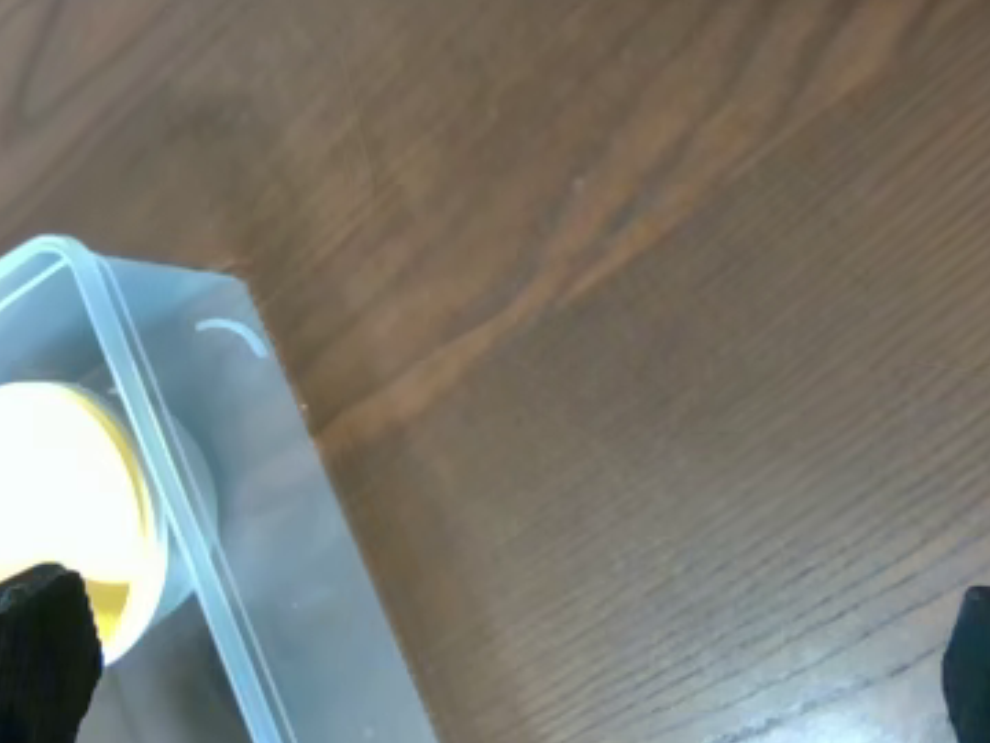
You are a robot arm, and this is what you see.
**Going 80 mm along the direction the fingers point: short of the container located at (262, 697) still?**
Yes

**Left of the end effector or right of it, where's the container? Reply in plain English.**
Left, as far as I can tell.

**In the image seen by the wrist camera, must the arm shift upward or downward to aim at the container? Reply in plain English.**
That's a move down.

